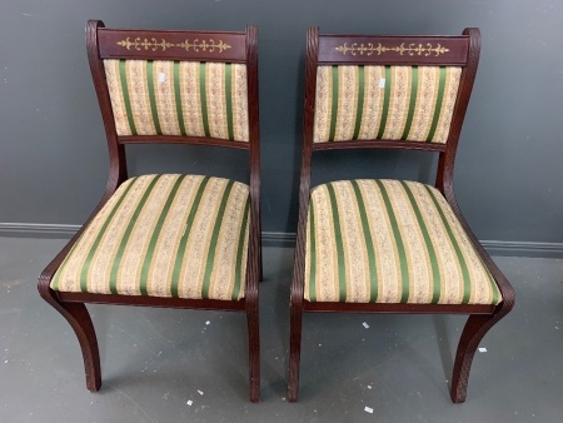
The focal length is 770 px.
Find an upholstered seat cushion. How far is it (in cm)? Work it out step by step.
Pixel: (164, 242)
Edge pixels: (56, 272), (247, 222)
Size in the image = √((247 - 56)² + (272 - 222)²) = 197 px
Actual size ≈ 45.7 cm
Depth = focal length · actual size / size in the image = 770 · 45.7 / 197 = 178.6 cm
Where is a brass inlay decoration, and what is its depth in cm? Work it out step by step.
Pixel: (170, 45)
Edge pixels: (118, 43), (229, 46)
Size in the image = √((229 - 118)² + (46 - 43)²) = 111 px
Actual size ≈ 26.5 cm
Depth = focal length · actual size / size in the image = 770 · 26.5 / 111 = 183.8 cm
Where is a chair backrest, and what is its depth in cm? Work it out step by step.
Pixel: (388, 89)
Edge pixels: (305, 98), (473, 79)
Size in the image = √((473 - 305)² + (98 - 79)²) = 169 px
Actual size ≈ 40.9 cm
Depth = focal length · actual size / size in the image = 770 · 40.9 / 169 = 186.3 cm
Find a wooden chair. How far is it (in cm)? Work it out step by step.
Pixel: (167, 208)
Edge pixels: (95, 388), (189, 31)
Size in the image = √((189 - 95)² + (388 - 31)²) = 369 px
Actual size ≈ 88.3 cm
Depth = focal length · actual size / size in the image = 770 · 88.3 / 369 = 184.3 cm
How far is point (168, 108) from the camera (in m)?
1.913
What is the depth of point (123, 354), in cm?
210.7
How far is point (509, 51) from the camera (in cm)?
202.1
